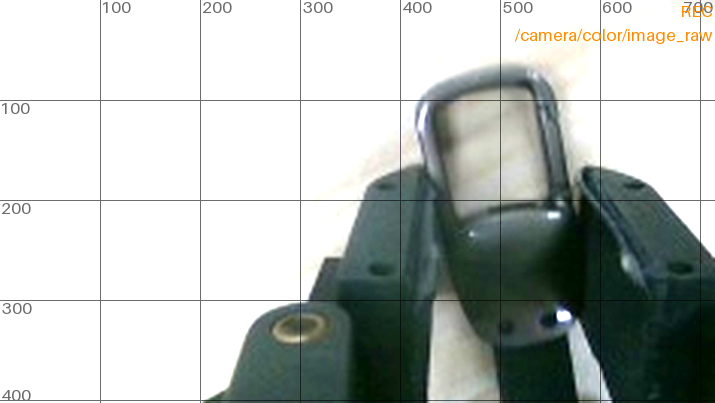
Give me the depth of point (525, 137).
Approximately 9.9 cm.
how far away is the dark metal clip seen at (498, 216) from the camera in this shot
Approximately 8.6 cm.
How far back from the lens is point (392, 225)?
Approximately 7.9 cm.
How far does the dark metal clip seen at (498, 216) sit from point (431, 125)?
Approximately 2.1 cm.
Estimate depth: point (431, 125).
Approximately 10.0 cm.
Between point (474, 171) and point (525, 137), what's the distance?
Approximately 1.0 cm.
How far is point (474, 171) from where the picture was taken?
Approximately 9.7 cm.
